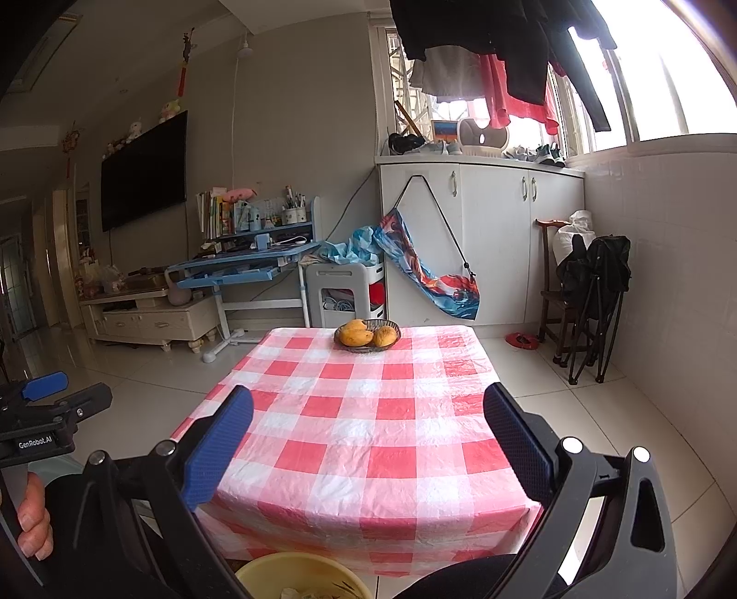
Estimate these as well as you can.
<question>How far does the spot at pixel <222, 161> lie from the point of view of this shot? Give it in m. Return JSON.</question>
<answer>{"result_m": 1.492}</answer>
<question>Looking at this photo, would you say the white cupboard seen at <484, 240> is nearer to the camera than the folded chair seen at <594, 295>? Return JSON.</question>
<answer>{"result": false}</answer>
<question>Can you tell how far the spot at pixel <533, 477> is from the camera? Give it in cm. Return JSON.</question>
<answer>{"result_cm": 6.3}</answer>
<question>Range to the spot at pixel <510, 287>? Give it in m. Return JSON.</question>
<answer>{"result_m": 1.392}</answer>
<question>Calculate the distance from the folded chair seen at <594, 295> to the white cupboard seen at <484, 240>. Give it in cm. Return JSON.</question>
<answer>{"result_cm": 63.4}</answer>
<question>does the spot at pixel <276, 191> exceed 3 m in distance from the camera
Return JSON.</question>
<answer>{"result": false}</answer>
